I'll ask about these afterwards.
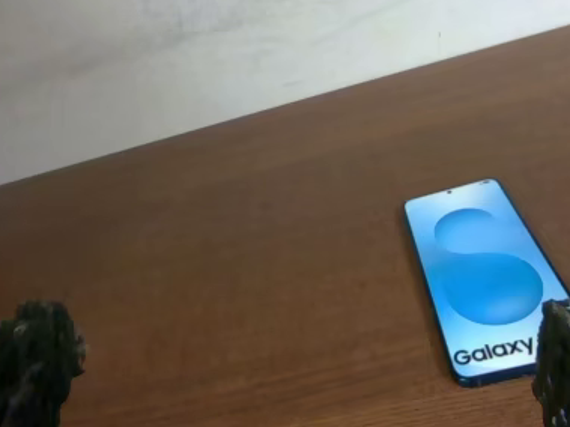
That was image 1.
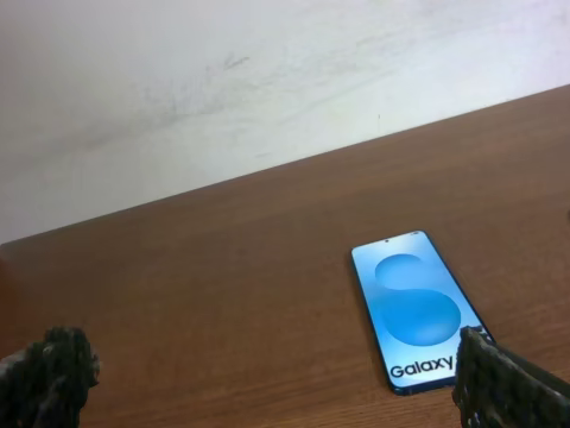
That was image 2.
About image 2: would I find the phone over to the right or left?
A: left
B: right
B
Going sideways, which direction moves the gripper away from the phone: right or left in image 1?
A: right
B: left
B
